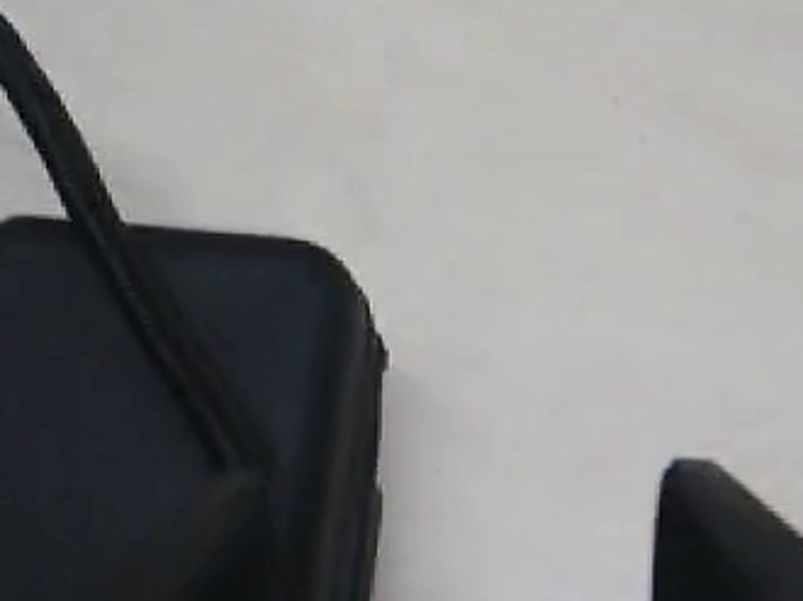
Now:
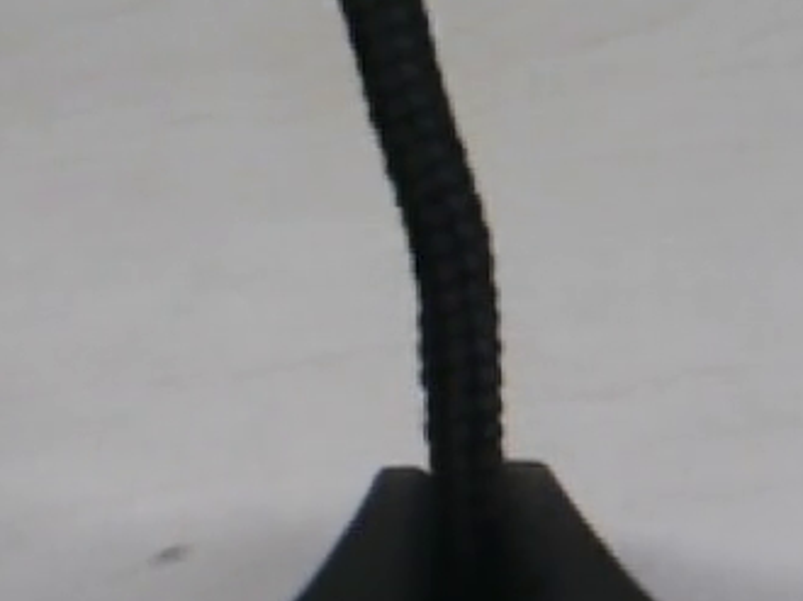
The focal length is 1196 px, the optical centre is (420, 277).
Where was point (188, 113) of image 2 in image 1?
out of view
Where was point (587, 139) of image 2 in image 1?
out of view
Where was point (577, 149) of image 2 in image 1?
out of view
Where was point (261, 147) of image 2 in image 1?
out of view
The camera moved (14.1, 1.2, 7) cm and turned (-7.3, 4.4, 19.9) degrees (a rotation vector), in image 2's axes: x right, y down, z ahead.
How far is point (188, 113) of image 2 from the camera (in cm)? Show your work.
Same point in image 1: out of view, so can't triangulate
Depth: about 18.1 cm
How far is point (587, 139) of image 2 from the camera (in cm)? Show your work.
Same point in image 1: out of view, so can't triangulate
Depth: about 17.6 cm
